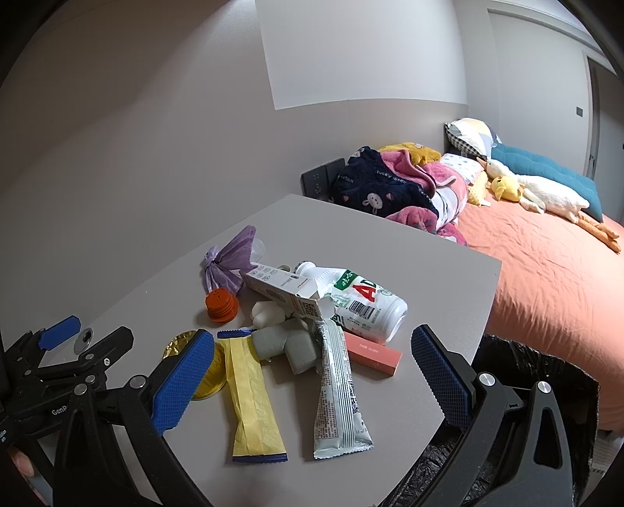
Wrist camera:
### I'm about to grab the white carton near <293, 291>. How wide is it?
0.038 m

